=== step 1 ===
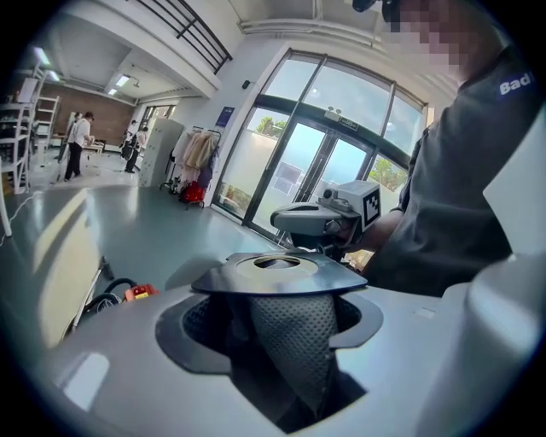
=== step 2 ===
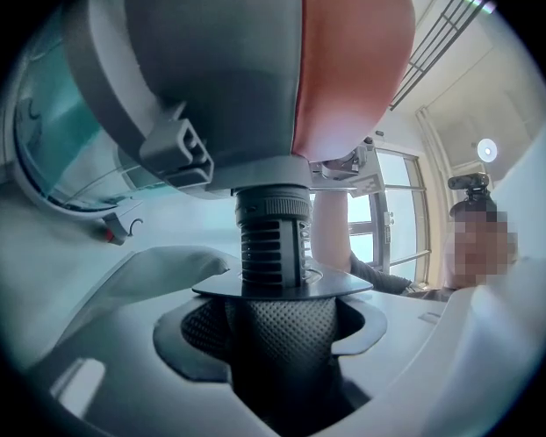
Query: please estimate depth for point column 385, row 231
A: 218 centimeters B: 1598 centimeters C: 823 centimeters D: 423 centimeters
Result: A: 218 centimeters
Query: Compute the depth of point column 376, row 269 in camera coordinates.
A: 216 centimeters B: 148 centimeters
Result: A: 216 centimeters
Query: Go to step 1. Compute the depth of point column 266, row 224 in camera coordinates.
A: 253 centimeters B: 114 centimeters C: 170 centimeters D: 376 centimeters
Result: A: 253 centimeters
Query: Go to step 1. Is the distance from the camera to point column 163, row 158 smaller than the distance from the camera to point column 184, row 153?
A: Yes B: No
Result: B: No
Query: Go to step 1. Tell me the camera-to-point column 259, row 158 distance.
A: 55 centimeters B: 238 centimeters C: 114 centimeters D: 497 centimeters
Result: B: 238 centimeters
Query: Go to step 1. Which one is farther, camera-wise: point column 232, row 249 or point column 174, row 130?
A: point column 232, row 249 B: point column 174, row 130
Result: B: point column 174, row 130
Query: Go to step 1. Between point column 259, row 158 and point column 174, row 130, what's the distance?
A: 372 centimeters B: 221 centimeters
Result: B: 221 centimeters
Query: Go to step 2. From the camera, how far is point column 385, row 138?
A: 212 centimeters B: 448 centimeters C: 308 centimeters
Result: A: 212 centimeters
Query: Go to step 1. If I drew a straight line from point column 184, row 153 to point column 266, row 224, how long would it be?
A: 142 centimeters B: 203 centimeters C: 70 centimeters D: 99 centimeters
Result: B: 203 centimeters
